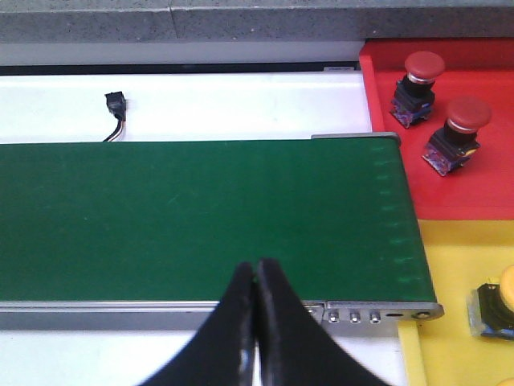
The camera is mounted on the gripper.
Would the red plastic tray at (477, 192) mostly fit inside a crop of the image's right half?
yes
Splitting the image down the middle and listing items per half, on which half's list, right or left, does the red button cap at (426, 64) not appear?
left
